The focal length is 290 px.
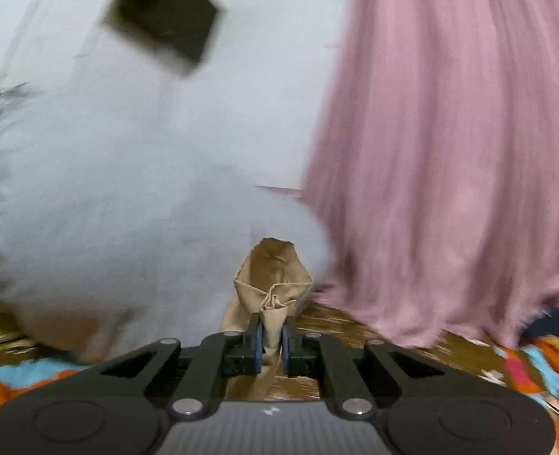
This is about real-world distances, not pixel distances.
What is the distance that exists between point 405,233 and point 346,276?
0.297 meters

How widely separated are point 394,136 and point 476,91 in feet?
1.465

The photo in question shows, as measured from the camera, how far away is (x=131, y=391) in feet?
0.188

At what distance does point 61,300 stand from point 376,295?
950 millimetres

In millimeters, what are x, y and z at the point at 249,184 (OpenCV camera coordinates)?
(-83, -119, 789)

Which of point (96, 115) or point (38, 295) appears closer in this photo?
point (38, 295)

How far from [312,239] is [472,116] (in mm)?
829

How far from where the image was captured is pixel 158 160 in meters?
0.498

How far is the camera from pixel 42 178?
306 mm

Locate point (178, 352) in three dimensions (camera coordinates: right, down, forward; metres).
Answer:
(-0.034, 0.041, 0.086)

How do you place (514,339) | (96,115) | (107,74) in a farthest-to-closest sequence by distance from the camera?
(107,74) → (514,339) → (96,115)

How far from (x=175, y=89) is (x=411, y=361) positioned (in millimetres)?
1674

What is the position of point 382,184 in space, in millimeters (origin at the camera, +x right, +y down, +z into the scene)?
(391, -166, 1054)

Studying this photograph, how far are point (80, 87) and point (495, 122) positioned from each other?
5.498 feet

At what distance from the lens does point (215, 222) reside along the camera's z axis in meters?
0.560

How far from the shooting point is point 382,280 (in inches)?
39.49

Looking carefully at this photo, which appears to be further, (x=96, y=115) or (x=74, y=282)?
(x=96, y=115)

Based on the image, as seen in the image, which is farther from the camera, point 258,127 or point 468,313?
point 258,127

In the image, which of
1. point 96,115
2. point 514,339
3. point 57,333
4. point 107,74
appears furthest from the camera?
point 107,74

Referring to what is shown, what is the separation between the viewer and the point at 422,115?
99.8 centimetres

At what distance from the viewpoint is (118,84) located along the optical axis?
104.0 centimetres

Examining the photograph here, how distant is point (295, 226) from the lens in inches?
31.63

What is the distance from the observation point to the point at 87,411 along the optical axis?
4.5 cm
